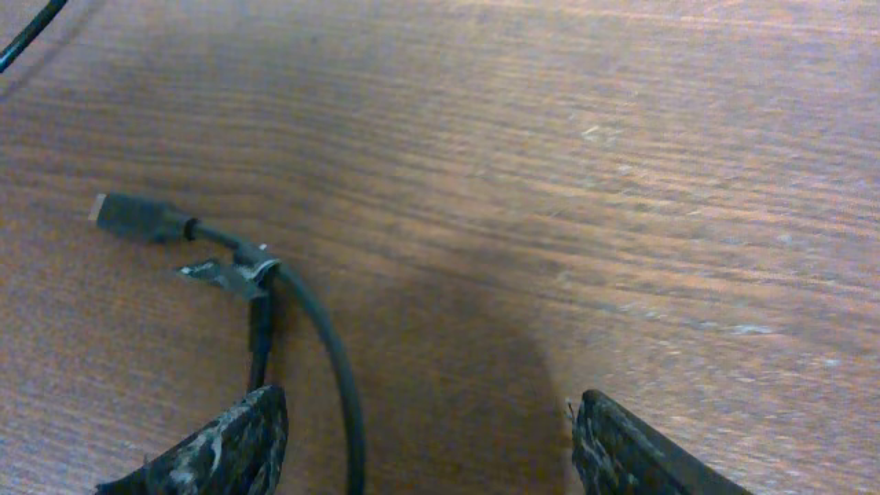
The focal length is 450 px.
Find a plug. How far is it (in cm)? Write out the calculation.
Position in the image: (139, 219)
Opposite edges: (139, 241), (147, 199)
Span in pixels = √((147 − 139)² + (241 − 199)²) = 43 px
True span ≈ 1.4 cm
Depth = focal length × true span / span in pixels = 450 × 1.4 / 43 = 14.7 cm
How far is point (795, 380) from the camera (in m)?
0.106
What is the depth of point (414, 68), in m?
0.153
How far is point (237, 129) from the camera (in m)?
0.149
